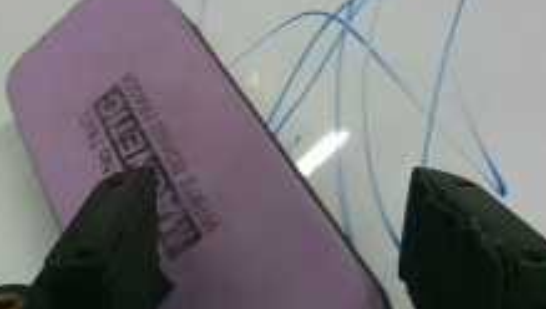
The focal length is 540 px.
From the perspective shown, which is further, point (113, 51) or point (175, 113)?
point (113, 51)

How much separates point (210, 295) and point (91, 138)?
59 millimetres

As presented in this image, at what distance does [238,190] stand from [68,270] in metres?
0.045

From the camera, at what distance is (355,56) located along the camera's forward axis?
7.38 inches

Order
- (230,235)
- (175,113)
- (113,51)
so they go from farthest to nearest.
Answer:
1. (113,51)
2. (175,113)
3. (230,235)

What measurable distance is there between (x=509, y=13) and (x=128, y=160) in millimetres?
148

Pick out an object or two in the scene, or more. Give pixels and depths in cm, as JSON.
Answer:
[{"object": "purple eraser", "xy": [188, 230], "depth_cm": 10.7}]

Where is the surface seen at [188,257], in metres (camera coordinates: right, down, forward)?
(-0.017, 0.020, 0.103)

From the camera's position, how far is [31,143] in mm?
147

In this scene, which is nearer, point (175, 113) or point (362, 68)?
point (175, 113)

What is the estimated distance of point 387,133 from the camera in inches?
6.65

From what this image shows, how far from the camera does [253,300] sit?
0.313 feet

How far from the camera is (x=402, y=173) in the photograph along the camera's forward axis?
161 mm

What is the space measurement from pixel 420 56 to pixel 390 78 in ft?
0.049

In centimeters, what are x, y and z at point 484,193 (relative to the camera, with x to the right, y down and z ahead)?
(3.5, 0.7, 9.3)

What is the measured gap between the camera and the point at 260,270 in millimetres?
98

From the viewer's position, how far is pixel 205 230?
0.344 ft

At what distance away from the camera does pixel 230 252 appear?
10.1 cm
